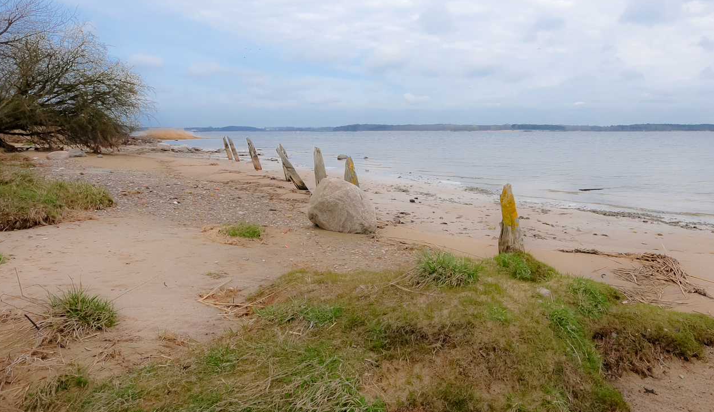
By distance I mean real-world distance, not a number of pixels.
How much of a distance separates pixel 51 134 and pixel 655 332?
1113 inches

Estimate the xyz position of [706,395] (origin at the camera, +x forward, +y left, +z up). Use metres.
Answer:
(3.58, -3.31, -1.80)

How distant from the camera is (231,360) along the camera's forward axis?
4.04 m

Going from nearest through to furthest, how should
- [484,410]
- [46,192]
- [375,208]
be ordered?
[484,410], [46,192], [375,208]

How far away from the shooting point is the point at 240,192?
49.1 feet

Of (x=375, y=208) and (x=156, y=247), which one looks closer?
(x=156, y=247)

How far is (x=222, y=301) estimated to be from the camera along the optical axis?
18.1ft

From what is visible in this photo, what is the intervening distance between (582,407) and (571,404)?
104 mm

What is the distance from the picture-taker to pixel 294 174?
1663 cm

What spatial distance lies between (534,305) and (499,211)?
10529 mm

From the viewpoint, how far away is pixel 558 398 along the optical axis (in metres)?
3.39

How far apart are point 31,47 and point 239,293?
2331 cm

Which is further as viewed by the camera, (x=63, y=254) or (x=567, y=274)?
(x=63, y=254)

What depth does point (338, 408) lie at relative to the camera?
323 cm

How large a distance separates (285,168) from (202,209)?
5.62m

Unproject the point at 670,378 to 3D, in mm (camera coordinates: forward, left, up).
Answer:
(3889, -3169, -1739)

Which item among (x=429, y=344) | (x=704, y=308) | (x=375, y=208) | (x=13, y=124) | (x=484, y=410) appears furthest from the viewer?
(x=13, y=124)

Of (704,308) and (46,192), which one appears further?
(46,192)

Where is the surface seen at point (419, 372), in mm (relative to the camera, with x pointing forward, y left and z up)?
(3767, -570, -1482)

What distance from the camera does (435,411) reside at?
3.38 meters

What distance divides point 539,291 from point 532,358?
4.34 feet

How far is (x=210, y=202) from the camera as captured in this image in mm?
12901

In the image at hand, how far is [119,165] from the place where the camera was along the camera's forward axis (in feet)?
71.2
